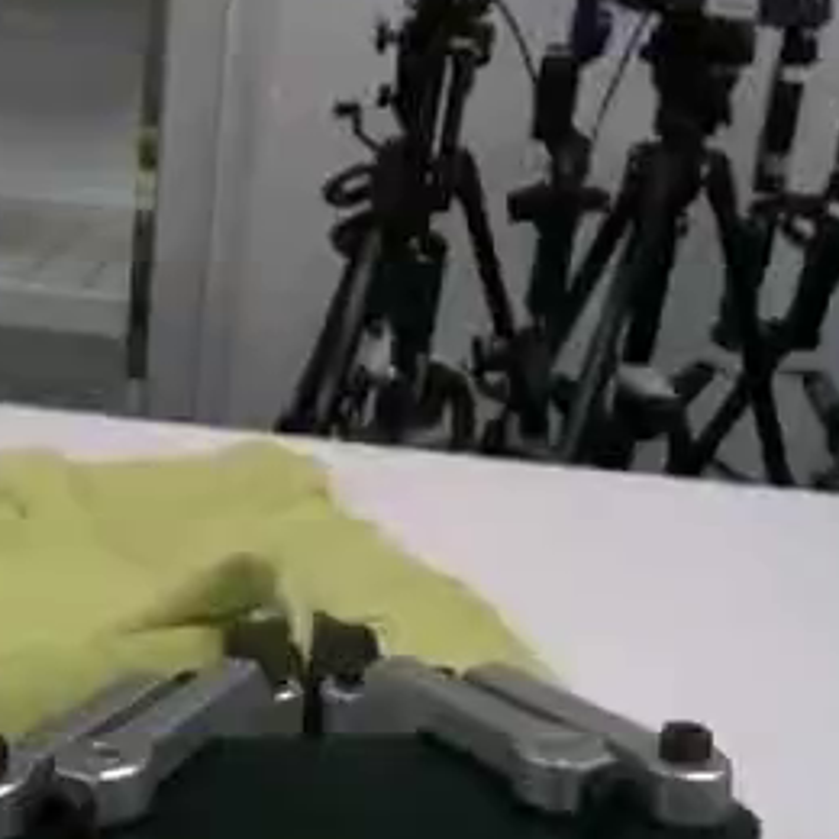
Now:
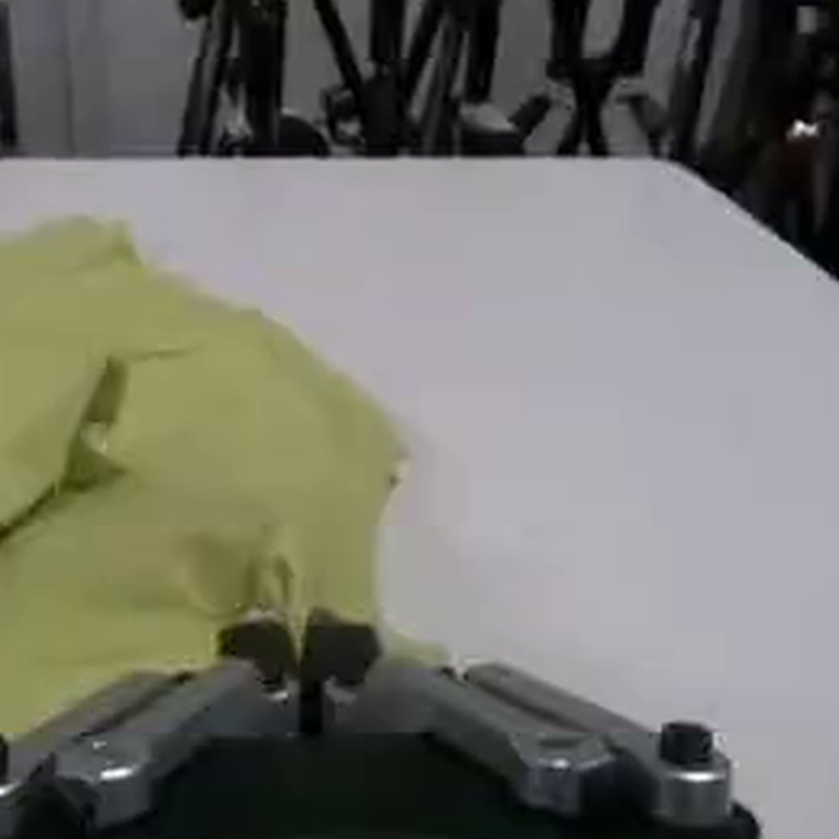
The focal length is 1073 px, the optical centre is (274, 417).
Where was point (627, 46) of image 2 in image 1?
[801, 317]
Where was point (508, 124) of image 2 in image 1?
[667, 388]
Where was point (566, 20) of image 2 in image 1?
[741, 288]
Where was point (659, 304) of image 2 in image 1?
out of view
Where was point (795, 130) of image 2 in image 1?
out of view
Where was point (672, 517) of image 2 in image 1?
out of view
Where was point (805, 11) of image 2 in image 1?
out of view
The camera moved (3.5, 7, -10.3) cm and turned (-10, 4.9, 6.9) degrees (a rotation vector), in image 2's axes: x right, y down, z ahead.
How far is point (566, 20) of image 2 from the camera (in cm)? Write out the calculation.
Match in image 1: (741, 288)
Lens distortion: small
Without the rotation = (741, 288) rotated by (10, -4.9, -6.9) degrees = (622, 49)
Parallax in x = 622 - 566 = 56 px
Pixels from centre = 622 - 274 = 348 px
Depth = (focal length * move right - pixels from centre * move ahead) / parallax = (1073 * 3.5 - 348 * (-10.3)) / 56 = (3755.5 - (-3584.4)) / 56 = 7339.9 / 56 = 131.1 cm
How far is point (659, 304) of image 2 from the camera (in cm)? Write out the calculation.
Match in image 1: out of view, so can't triangulate
Depth: about 48.4 cm
